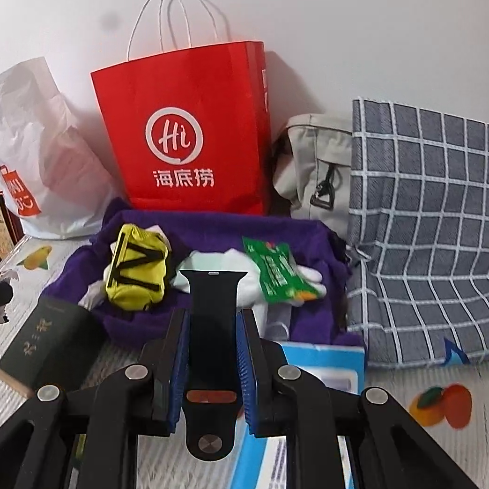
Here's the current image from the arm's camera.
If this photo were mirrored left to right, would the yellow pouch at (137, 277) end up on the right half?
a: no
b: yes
b: yes
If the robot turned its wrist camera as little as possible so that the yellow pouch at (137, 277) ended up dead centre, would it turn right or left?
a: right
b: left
b: left
